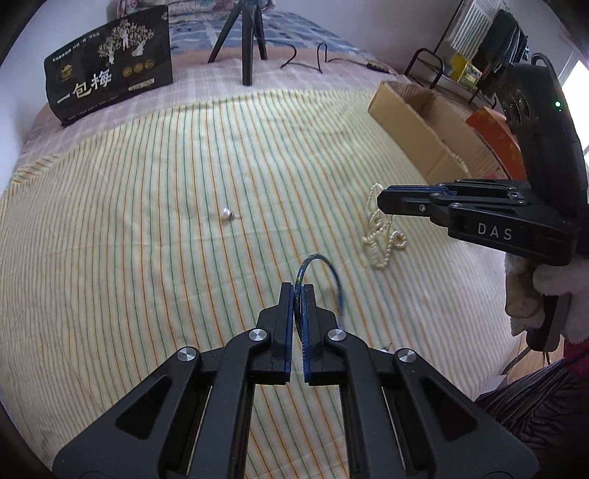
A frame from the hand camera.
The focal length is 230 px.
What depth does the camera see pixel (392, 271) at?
I'd say 0.195 meters.
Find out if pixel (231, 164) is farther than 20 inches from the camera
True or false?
False.
